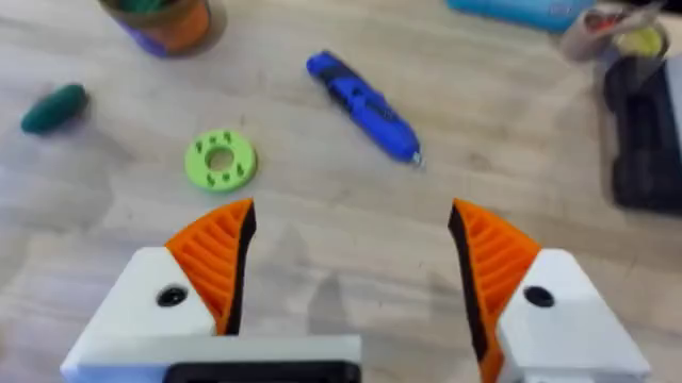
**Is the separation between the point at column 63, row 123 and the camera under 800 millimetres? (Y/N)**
Y

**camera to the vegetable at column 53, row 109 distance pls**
51.4 centimetres

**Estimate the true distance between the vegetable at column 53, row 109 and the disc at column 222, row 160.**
22.9 centimetres

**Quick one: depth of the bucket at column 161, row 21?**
50.3 centimetres

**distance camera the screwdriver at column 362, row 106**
52.6 centimetres

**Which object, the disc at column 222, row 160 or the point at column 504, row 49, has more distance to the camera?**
the point at column 504, row 49

